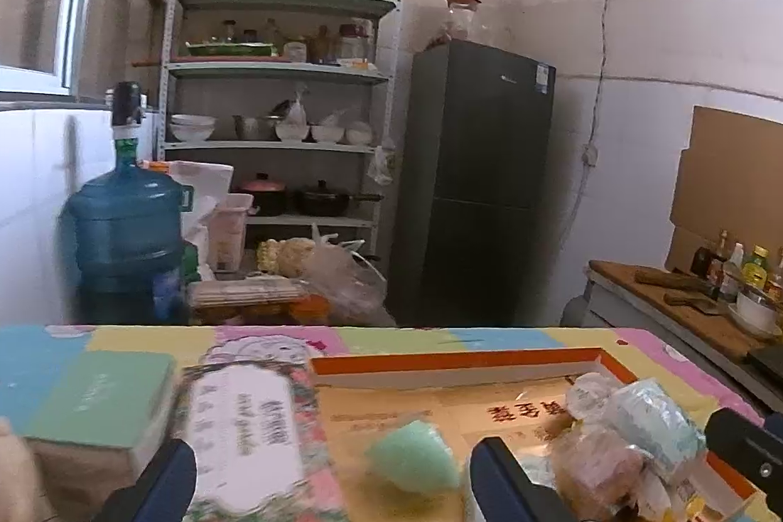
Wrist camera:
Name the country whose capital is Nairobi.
Kenya
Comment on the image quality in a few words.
Slightly soft and grainy, with dim indoor light.
need width of the mint sponge located at [412, 458]
Use inches.
1.7
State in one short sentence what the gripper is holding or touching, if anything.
The gripper does not appear to be holding anything.
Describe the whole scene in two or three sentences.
A table with a colorful patterned cover stands in a kitchen, holding a green box, a floral-patterned item, and a shallow tray with a mint-green object and some plastic-wrapped items. Behind it are a large blue water bottle, metal shelves with bowls and pots, and a tall dark refrigerator. On the right, a wooden-topped counter holds bottles and other kitchen items.
